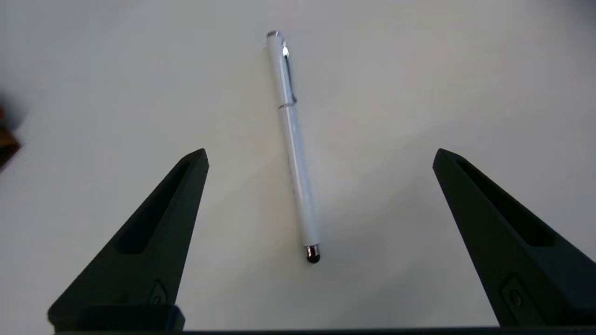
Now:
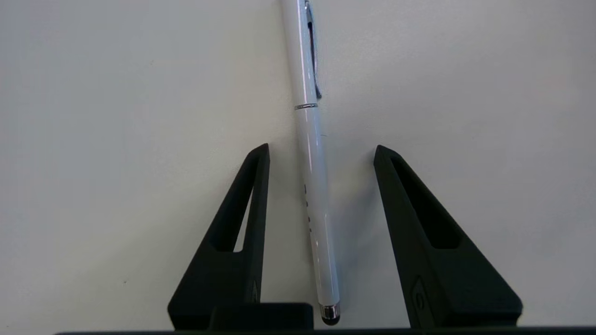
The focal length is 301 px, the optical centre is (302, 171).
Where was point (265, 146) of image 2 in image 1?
moved
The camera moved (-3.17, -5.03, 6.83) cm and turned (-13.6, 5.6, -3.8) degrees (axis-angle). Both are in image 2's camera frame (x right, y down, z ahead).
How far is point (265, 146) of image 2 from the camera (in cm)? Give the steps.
Match in image 1: it moved, so can't triangulate
Depth ≈ 14.4 cm
